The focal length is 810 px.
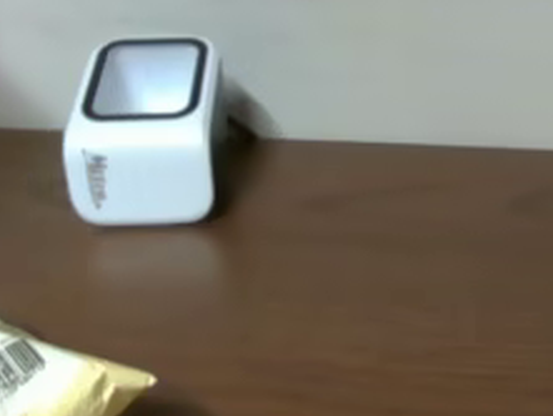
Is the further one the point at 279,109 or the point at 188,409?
the point at 279,109

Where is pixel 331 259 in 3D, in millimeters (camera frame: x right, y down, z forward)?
(33, 30, 473)

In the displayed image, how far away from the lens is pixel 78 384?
1.064ft

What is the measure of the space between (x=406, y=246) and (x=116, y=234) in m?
0.182

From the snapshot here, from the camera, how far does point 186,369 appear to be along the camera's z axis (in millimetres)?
398

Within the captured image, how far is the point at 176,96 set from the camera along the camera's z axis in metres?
0.526

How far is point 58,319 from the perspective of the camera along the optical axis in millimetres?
449

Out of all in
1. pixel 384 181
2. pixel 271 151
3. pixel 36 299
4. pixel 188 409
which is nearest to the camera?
pixel 188 409

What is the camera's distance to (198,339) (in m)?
0.420

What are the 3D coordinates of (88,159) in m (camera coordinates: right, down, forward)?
(-0.106, -0.027, 0.505)

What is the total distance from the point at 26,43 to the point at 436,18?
1.017ft

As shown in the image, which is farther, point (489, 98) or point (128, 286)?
point (489, 98)

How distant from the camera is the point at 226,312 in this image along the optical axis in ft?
1.436

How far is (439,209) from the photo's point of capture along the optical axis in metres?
0.513

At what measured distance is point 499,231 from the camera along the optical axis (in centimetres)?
48.3

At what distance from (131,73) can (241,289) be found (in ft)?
0.566

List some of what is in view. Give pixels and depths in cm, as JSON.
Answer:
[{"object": "scanner", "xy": [143, 129], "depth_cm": 50.2}]

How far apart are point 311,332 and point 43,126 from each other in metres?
0.363
